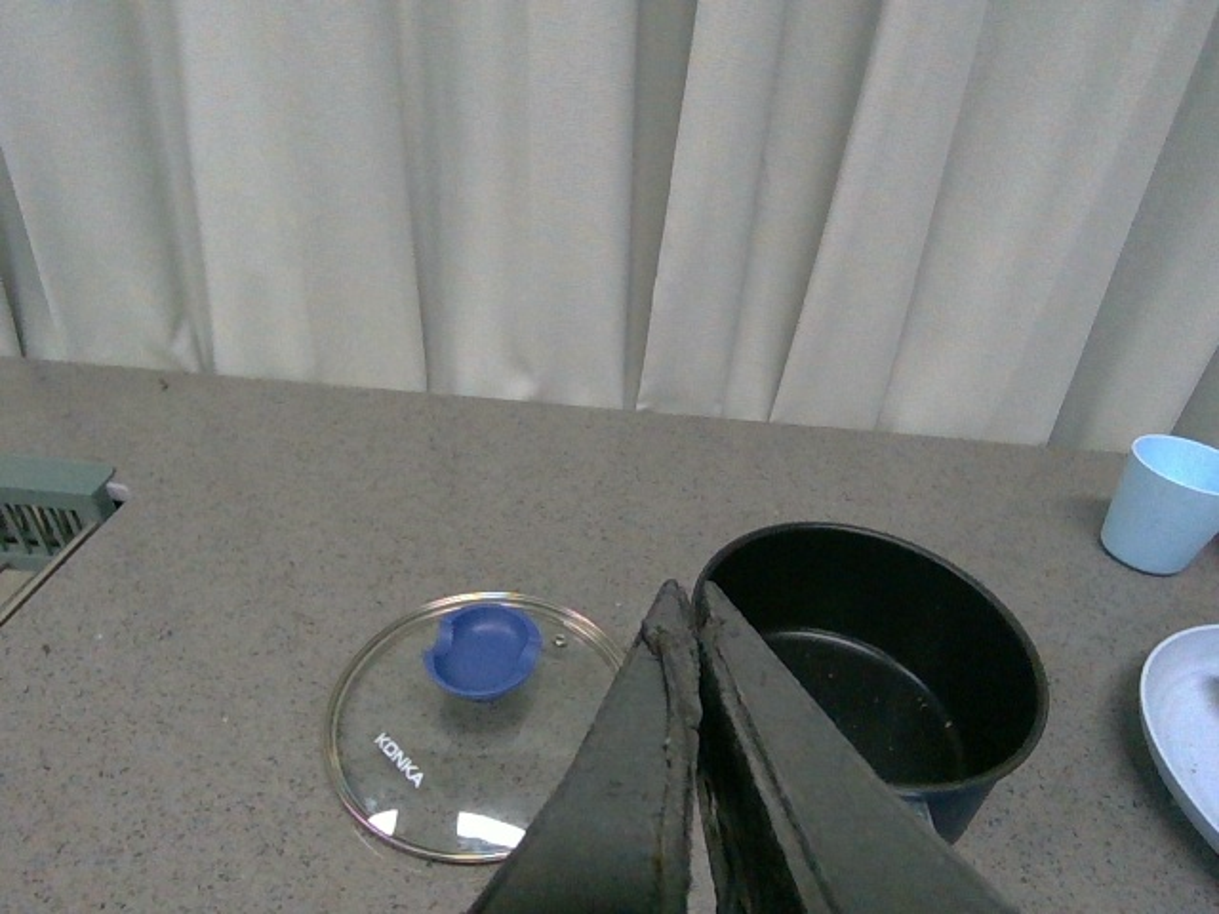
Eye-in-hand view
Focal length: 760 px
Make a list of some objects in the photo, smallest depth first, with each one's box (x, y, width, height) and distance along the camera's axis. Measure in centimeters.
glass pot lid: [324, 592, 301, 271]; 38.6 cm
black cooking pot: [695, 524, 353, 318]; 43.5 cm
white plate: [1139, 625, 80, 226]; 46.0 cm
light blue cup: [1101, 434, 118, 141]; 53.1 cm

